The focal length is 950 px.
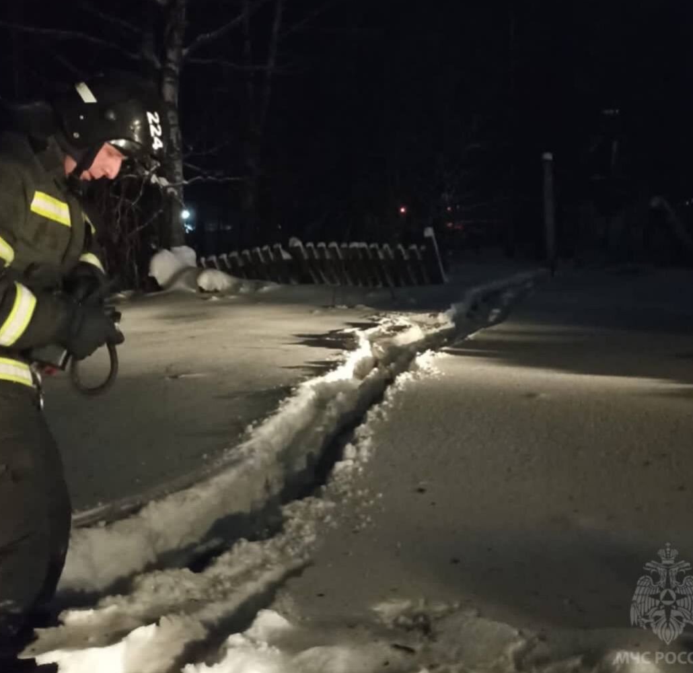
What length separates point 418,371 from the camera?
851 cm

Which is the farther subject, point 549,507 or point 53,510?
point 549,507

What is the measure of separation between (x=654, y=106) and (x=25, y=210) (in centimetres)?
3059

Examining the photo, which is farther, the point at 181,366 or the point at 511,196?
the point at 511,196

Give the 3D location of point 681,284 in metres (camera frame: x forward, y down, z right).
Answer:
(17.20, -0.96, 6.13)

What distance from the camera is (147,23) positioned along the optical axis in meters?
18.1

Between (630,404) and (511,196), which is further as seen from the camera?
(511,196)

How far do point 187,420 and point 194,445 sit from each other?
68 cm

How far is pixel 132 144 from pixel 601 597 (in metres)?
2.48

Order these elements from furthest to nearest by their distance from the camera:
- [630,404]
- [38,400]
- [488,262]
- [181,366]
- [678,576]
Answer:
[488,262] → [181,366] → [630,404] → [678,576] → [38,400]

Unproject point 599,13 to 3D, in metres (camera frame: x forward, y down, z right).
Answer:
(32.04, -11.07, 8.65)

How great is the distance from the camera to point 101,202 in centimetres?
1721

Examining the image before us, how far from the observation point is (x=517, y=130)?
105ft

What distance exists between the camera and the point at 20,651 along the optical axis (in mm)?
3060

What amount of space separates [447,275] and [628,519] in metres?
16.0

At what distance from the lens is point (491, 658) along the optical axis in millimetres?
3123

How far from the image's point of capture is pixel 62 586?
154 inches

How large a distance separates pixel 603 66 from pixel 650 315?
69.7 feet

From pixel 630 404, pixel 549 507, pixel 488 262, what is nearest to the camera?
pixel 549 507

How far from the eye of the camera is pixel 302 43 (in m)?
25.5

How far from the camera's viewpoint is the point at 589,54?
31.7m

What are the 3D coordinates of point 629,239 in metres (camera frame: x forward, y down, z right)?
(26.98, -2.77, 8.13)

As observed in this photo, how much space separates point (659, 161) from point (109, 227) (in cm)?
1996
